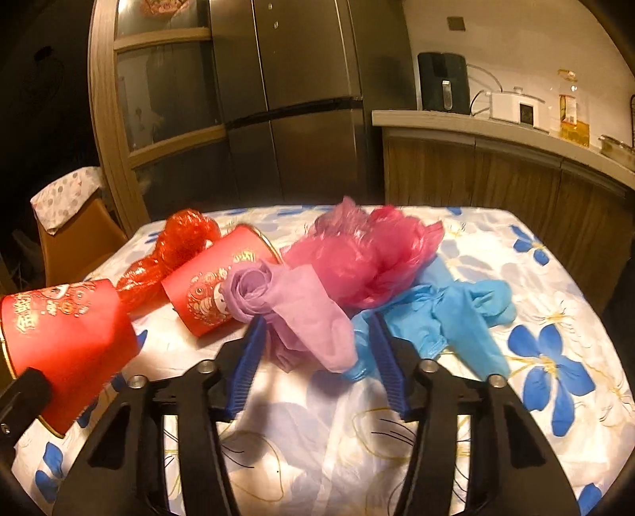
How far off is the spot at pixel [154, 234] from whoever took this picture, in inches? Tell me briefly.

It's 15.0in away.

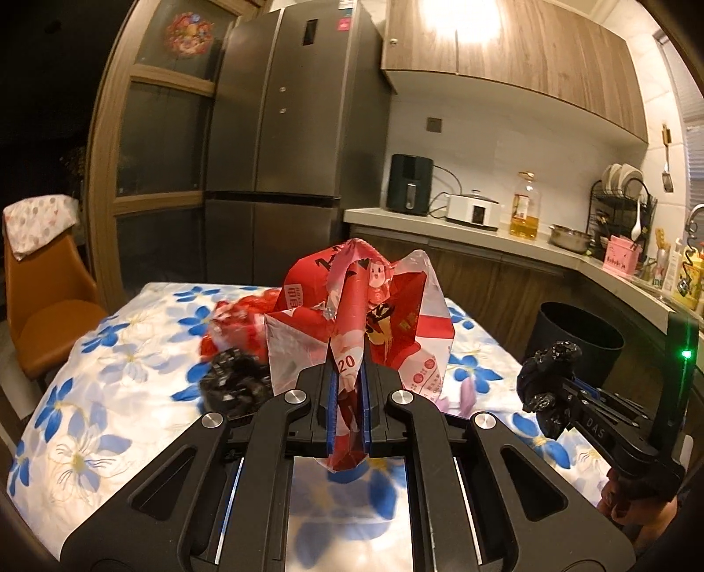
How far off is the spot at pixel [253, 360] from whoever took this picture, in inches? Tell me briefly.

It's 10.0in away.

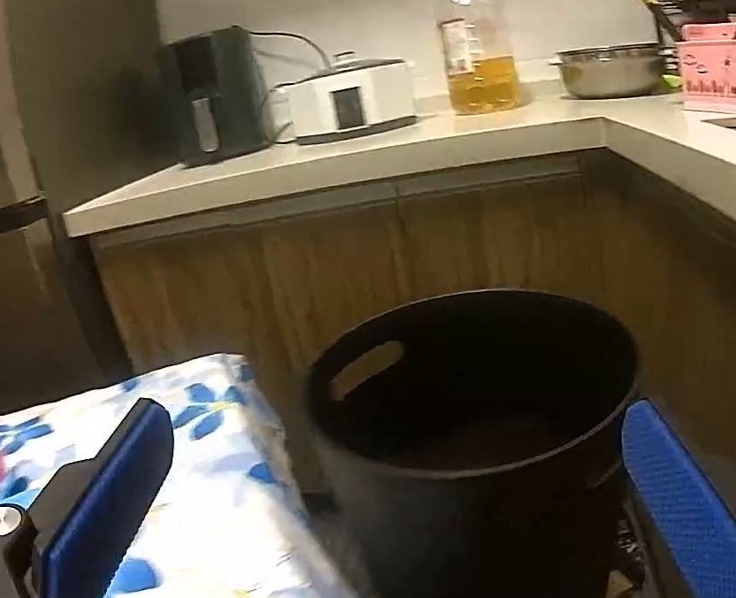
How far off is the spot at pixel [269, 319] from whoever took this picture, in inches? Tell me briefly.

It's 38.3in away.

